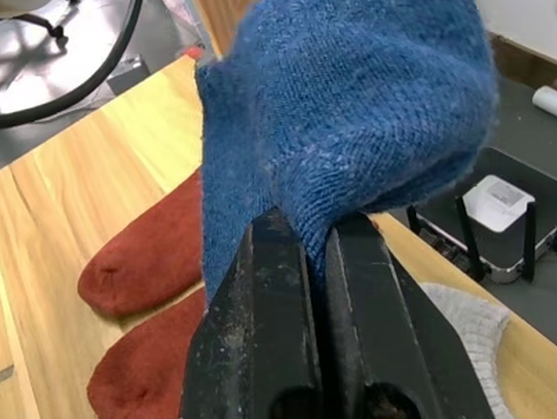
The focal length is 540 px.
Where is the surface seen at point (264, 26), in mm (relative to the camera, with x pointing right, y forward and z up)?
(-3, 108, 37)

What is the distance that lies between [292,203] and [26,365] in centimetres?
33.8

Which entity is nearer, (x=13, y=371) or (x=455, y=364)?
(x=455, y=364)

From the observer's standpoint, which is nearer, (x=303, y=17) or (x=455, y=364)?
(x=455, y=364)

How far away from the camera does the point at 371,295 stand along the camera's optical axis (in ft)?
0.230

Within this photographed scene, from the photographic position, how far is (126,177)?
1.478ft

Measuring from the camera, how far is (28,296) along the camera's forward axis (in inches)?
15.68

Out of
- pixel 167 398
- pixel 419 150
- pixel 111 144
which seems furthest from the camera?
pixel 111 144

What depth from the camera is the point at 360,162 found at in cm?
8.5

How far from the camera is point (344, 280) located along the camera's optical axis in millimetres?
72

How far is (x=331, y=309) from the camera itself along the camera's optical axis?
0.074m

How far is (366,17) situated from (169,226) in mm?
309

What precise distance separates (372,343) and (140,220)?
356 millimetres

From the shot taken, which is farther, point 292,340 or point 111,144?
point 111,144

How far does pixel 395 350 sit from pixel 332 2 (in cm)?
6.6

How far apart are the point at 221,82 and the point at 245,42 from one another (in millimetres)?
12

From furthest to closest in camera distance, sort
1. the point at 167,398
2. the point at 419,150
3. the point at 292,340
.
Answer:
the point at 167,398 > the point at 419,150 > the point at 292,340

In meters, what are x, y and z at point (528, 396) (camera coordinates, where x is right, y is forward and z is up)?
(0.119, 0.268, -0.088)

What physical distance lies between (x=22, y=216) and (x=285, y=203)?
1.419ft

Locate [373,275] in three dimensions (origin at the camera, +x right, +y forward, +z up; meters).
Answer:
(0.013, 0.073, -0.009)

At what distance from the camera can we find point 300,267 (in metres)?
0.075

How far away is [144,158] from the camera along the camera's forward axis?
460mm

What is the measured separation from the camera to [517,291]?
3.163 feet
